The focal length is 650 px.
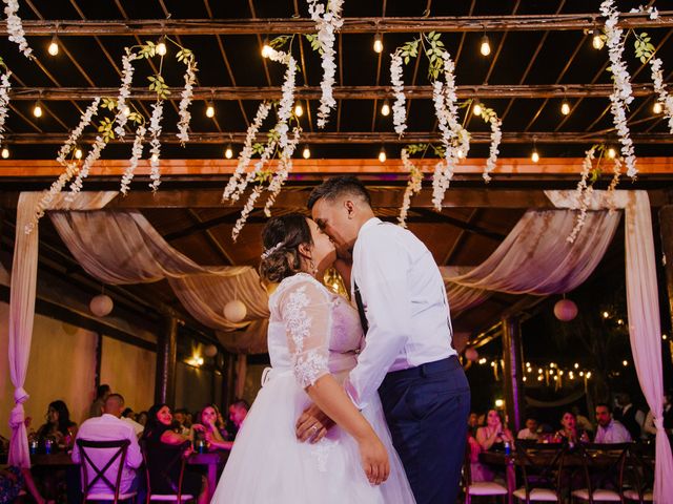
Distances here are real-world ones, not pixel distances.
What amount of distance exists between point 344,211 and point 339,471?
876mm

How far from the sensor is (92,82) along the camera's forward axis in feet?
18.3

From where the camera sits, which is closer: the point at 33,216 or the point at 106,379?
the point at 33,216

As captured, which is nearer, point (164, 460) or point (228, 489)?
point (228, 489)

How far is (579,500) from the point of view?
23.9ft

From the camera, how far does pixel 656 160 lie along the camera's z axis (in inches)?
273

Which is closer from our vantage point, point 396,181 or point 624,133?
point 624,133

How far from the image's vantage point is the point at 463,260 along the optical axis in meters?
10.5

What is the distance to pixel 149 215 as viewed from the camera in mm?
8359

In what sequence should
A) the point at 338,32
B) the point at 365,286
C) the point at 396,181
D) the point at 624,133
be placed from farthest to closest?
the point at 396,181
the point at 624,133
the point at 338,32
the point at 365,286

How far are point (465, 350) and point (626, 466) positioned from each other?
10.5 metres

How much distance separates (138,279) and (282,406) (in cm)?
574

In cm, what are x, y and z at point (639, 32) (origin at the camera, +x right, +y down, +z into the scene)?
(242, -176, 516)

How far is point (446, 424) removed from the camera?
199 centimetres

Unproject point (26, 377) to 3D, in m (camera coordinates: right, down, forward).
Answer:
(-4.37, 1.77, 9.15)

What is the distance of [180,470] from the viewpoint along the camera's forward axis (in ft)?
19.9

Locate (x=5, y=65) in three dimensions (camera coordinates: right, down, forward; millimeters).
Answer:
(-2559, -1444, 5016)

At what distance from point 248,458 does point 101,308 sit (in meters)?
7.62

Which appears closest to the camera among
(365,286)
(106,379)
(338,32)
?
(365,286)

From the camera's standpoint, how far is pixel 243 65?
17.7ft

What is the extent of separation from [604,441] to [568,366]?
1384 cm

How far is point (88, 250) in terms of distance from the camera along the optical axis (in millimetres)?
6988

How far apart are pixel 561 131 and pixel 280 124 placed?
2935 mm
